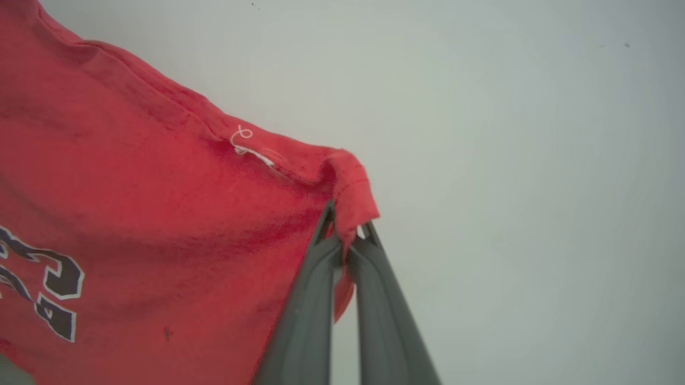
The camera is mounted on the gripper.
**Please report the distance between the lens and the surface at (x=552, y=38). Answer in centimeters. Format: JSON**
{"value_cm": 21.2}

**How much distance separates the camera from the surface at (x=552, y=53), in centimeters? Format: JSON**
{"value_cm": 21.2}

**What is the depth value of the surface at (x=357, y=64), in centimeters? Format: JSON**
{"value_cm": 21.0}

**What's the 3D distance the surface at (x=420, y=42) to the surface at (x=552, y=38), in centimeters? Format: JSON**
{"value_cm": 11.2}

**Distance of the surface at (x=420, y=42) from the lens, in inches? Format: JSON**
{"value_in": 8.4}

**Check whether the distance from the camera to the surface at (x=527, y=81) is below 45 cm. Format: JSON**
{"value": true}

